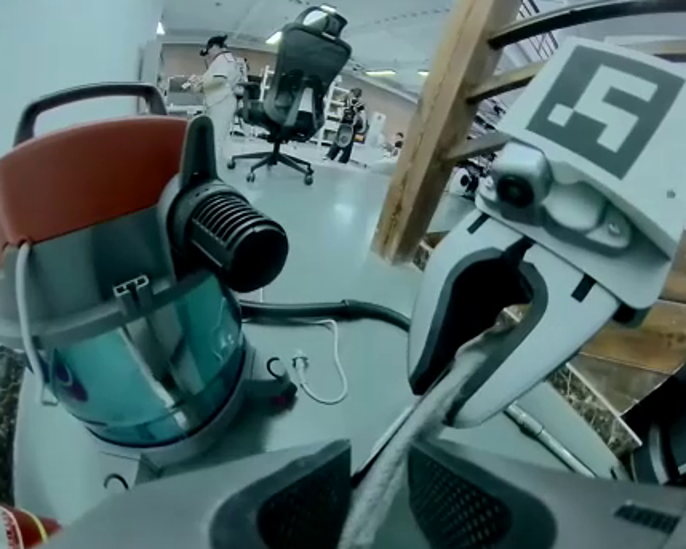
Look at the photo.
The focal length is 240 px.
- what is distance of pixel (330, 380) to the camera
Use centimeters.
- Estimated at 47.2 cm.
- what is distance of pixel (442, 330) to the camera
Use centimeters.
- Estimated at 12.4 cm.
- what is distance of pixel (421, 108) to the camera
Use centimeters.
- Estimated at 76.4 cm.
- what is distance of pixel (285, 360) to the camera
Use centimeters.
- Estimated at 49.1 cm.
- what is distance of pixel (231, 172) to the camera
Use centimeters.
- Estimated at 173.4 cm.
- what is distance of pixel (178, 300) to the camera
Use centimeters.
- Estimated at 19.0 cm.
